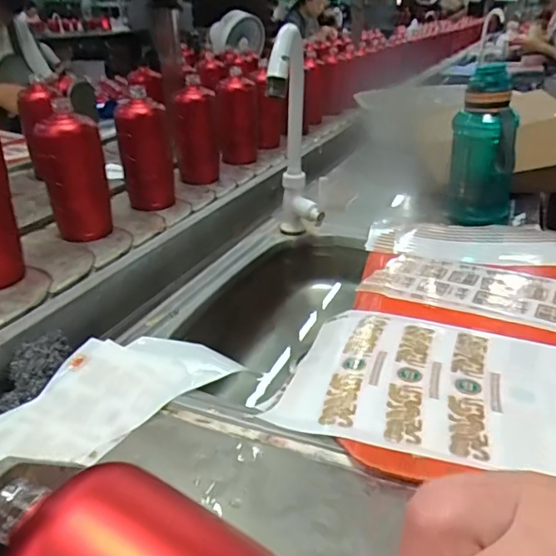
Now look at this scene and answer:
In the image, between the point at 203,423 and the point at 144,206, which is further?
the point at 144,206

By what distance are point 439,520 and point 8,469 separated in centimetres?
18.8

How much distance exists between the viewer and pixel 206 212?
76.6 centimetres

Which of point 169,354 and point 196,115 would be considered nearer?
point 169,354

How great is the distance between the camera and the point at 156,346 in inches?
20.55

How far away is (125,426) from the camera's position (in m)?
0.443

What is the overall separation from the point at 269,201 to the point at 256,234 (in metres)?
0.195

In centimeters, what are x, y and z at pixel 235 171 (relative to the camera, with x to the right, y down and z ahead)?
(-8.6, -21.4, 104.0)

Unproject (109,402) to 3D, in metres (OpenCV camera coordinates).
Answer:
(-0.151, 0.112, 0.463)

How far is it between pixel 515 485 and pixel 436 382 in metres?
0.294

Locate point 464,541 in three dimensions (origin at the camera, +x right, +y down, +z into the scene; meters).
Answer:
(0.057, 0.080, 0.157)

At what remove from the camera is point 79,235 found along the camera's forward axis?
28.99 inches

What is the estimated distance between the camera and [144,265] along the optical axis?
2.182 ft

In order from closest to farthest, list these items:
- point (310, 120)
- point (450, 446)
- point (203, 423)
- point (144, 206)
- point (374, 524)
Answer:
1. point (374, 524)
2. point (450, 446)
3. point (203, 423)
4. point (144, 206)
5. point (310, 120)

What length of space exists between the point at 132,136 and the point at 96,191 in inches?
4.63

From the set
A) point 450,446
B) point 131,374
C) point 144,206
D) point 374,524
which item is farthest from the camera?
point 144,206

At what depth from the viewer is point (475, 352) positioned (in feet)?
1.620

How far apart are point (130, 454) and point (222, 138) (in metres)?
0.747

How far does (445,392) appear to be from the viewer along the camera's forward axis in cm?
44.3

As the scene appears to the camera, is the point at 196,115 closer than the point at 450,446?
No

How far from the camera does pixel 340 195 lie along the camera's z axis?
114.9 cm

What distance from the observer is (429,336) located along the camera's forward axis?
0.520 metres

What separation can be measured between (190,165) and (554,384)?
0.707 m
